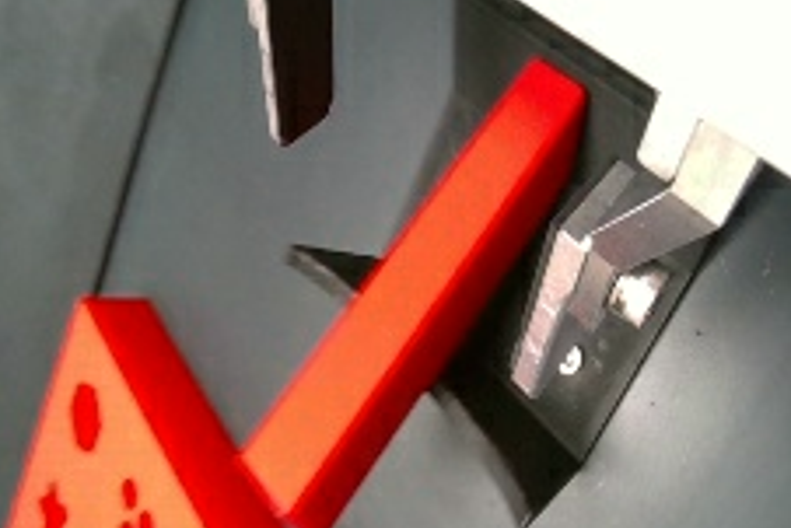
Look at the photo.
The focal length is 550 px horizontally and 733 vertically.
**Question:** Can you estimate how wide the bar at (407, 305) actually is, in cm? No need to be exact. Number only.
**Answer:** 4

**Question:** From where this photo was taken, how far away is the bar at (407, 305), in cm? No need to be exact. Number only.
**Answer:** 18

